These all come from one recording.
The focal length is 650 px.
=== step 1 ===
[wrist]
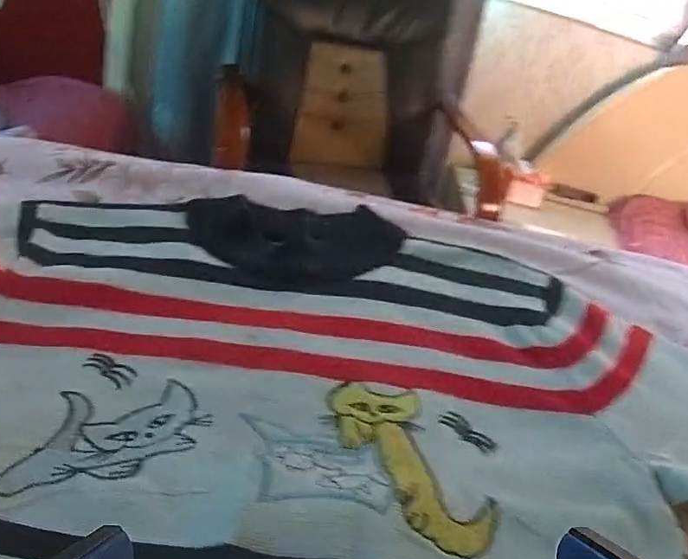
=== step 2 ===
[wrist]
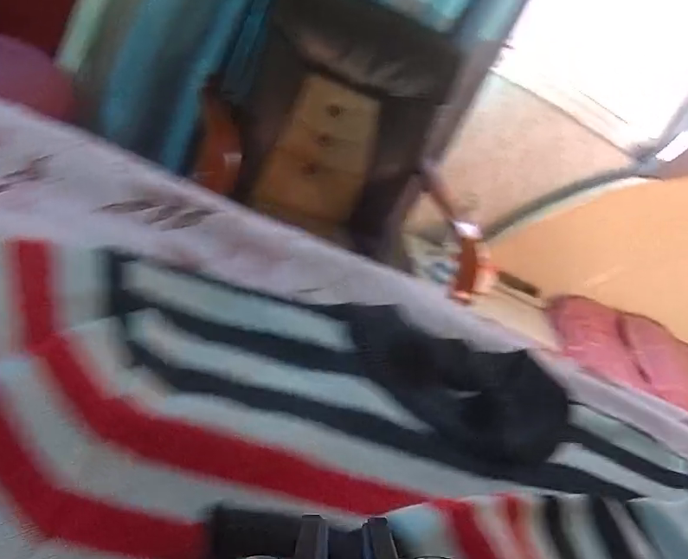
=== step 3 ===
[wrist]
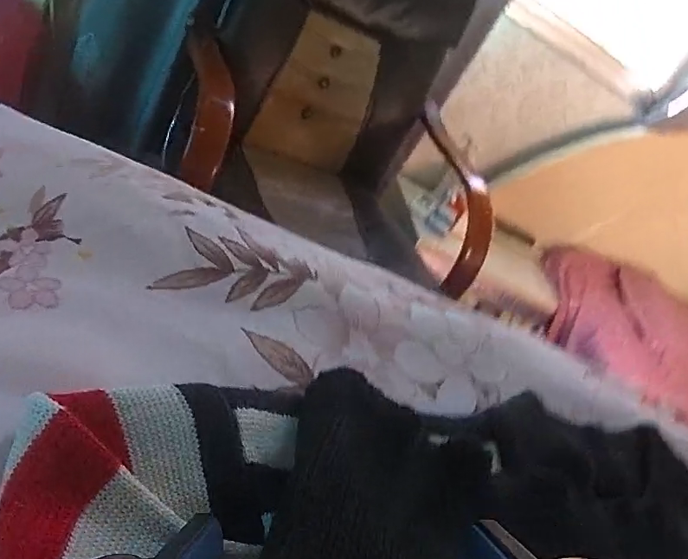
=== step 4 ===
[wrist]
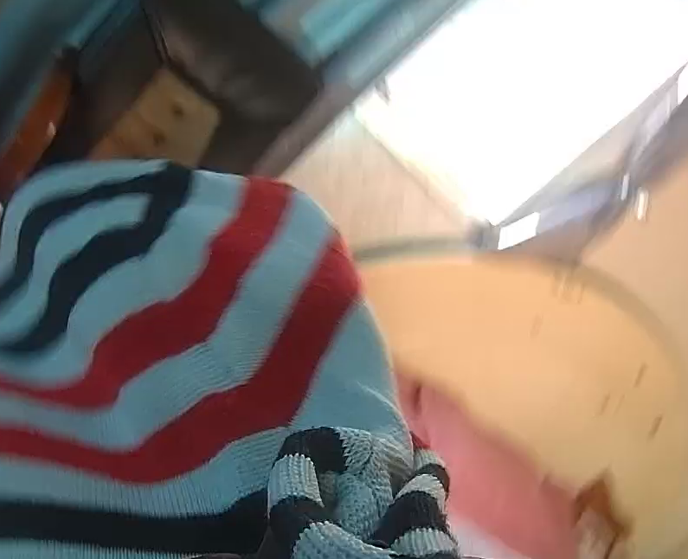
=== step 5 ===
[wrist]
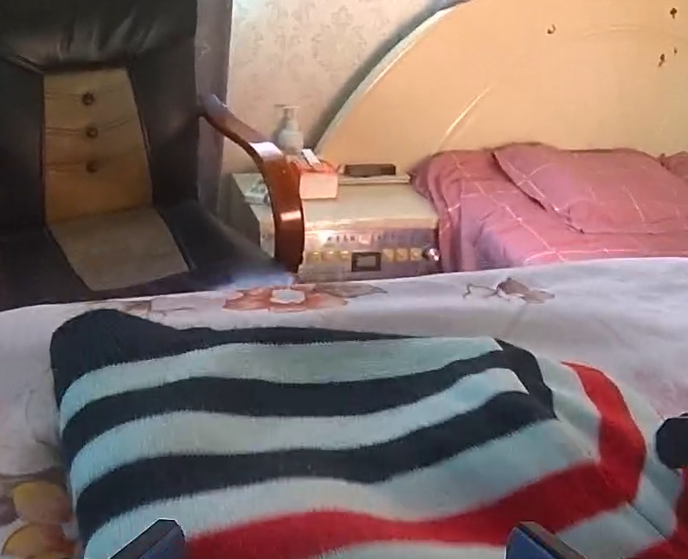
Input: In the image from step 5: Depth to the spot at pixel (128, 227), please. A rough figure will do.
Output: 1142 millimeters from the camera.
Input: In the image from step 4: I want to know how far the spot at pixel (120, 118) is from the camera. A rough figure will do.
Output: Maybe 1174 millimeters.
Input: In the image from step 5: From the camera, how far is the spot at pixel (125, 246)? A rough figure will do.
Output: 1081 millimeters from the camera.
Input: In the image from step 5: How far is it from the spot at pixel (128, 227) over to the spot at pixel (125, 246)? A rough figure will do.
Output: 73 millimeters or so.
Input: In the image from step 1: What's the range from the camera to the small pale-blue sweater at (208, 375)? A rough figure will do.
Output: Approximately 331 millimeters.
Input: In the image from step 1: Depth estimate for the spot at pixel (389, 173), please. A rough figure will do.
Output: 1488 millimeters, roughly.
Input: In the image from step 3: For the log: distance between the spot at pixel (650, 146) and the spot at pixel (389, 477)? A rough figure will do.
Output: I get 1642 millimeters.
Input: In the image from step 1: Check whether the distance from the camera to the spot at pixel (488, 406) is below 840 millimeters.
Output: Yes.
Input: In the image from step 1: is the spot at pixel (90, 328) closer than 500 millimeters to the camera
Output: Yes.
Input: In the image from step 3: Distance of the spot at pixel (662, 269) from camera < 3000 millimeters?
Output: Yes.
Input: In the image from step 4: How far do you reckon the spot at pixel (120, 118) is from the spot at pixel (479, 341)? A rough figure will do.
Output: Close to 1166 millimeters.
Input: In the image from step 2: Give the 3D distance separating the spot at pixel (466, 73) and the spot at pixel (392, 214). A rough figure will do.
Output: roughly 364 millimeters
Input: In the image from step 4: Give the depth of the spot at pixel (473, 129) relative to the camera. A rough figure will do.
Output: Maybe 1656 millimeters.
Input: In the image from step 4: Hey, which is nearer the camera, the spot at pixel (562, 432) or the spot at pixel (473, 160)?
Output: The nearer one is the spot at pixel (473, 160).
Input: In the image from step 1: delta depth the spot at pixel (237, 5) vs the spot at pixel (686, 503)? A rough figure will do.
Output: The spot at pixel (237, 5) is 1181 millimeters farther back.
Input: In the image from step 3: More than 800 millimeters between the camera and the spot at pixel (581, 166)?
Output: Yes.
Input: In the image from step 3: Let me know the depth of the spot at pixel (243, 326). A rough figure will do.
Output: Depth: 216 millimeters.
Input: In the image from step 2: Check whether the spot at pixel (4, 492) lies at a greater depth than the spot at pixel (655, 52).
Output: No.
